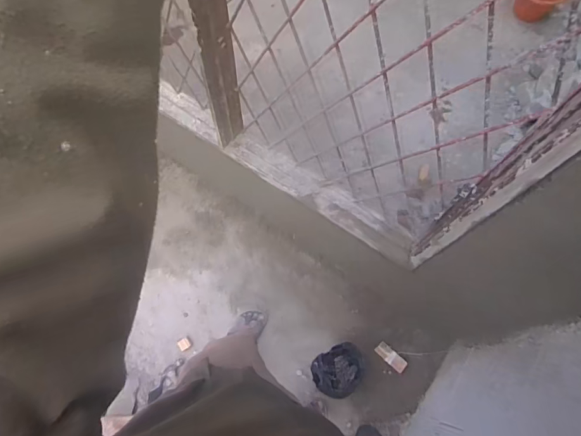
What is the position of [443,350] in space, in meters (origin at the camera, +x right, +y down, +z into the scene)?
(0.589, 0.508, 1.515)

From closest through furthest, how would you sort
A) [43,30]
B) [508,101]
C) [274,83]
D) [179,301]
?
[43,30] → [274,83] → [179,301] → [508,101]

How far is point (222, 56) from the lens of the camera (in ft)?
3.408

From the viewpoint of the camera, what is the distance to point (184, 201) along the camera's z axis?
1.764 meters

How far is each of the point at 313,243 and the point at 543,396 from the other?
983 mm

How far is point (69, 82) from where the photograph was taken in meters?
0.092

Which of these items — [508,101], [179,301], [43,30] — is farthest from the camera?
[508,101]

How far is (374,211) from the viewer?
4.252ft

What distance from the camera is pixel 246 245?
1696 millimetres

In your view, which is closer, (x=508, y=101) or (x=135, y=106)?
(x=135, y=106)

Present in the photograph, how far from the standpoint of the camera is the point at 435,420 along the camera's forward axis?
1.254 m

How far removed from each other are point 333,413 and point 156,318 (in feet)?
2.522

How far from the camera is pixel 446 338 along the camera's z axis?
150.0 cm

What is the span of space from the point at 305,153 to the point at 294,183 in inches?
4.64

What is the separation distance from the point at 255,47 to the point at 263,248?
0.889 meters

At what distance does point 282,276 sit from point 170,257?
1.571 ft

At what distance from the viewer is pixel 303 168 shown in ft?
4.354

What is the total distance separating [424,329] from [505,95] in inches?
55.25

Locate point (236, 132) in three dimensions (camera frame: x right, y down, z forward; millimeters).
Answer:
(-185, -295, 1352)

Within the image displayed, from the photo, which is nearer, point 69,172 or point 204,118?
point 69,172

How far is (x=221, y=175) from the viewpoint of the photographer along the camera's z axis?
179.7cm

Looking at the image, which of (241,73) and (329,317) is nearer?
(241,73)

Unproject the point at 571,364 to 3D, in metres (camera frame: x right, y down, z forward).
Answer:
(0.606, 0.315, 0.852)
